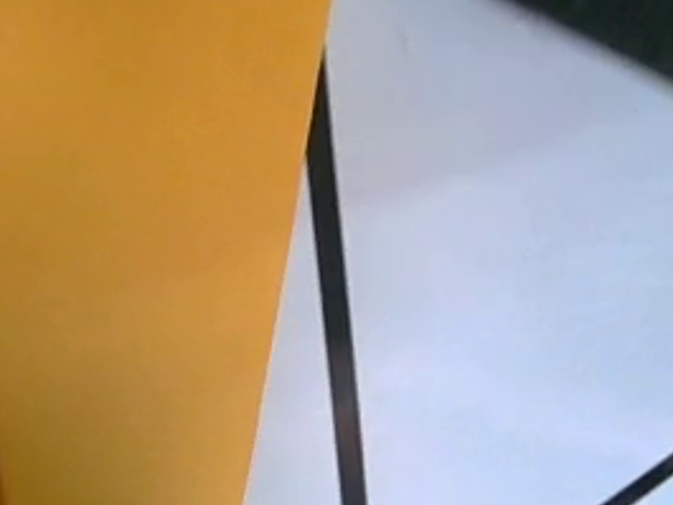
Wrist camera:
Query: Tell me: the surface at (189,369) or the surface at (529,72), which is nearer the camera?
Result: That would be the surface at (189,369).
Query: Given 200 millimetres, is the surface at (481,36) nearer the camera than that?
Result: yes
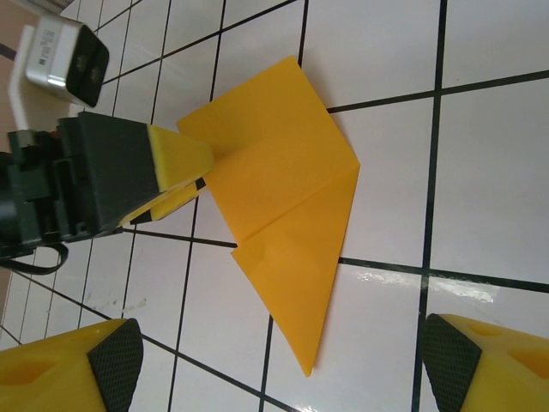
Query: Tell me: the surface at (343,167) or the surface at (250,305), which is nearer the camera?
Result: That would be the surface at (343,167).
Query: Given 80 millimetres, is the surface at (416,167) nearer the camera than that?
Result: no
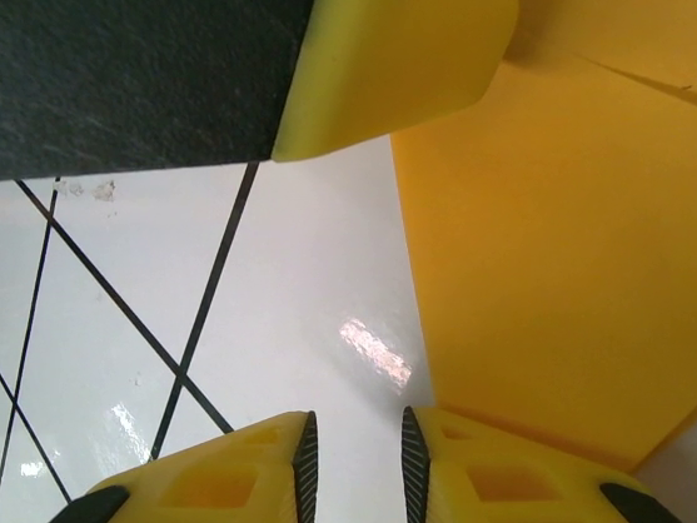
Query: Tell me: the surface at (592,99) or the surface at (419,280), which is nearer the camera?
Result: That would be the surface at (592,99).
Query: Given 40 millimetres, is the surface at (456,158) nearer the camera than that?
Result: no
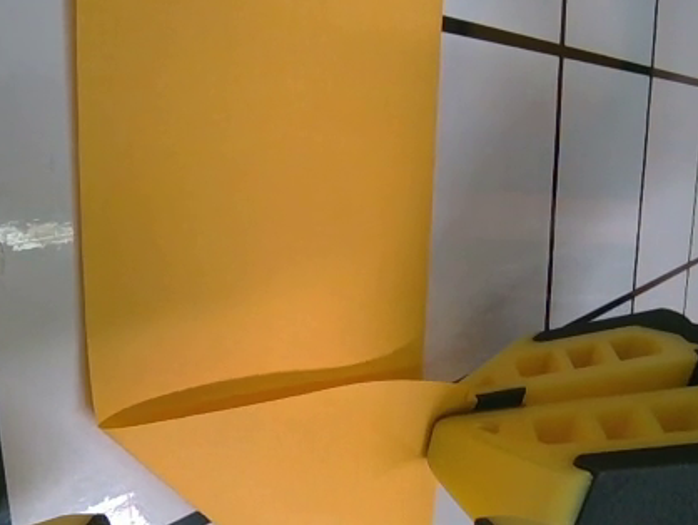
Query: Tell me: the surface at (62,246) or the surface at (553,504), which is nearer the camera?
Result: That would be the surface at (62,246).
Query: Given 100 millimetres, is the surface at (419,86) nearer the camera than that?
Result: no
